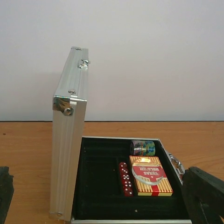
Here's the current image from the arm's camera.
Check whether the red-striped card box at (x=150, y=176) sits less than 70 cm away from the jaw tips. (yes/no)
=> yes
